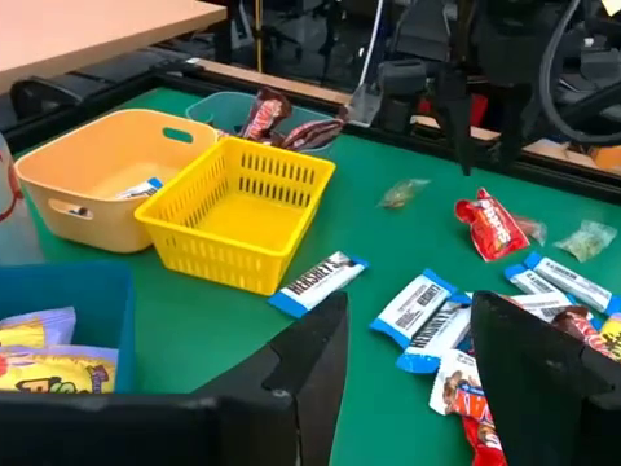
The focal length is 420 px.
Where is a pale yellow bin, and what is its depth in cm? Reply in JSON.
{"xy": [136, 146], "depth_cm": 42.0}
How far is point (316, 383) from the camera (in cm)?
6.9
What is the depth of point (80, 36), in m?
0.68
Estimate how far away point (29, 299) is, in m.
0.23
